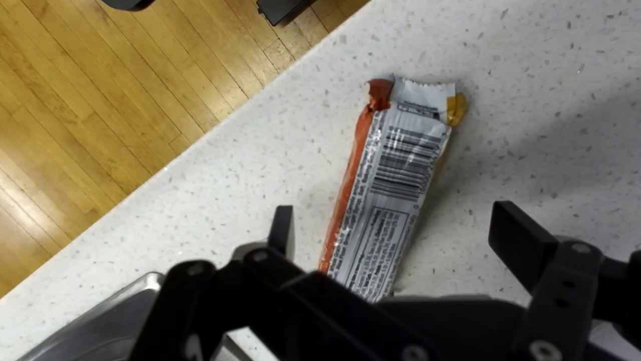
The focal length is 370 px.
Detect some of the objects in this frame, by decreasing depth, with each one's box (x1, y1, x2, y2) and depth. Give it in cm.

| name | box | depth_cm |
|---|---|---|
| metal tray | [18, 272, 164, 361] | 23.9 |
| snack bar wrapper | [319, 76, 467, 302] | 15.9 |

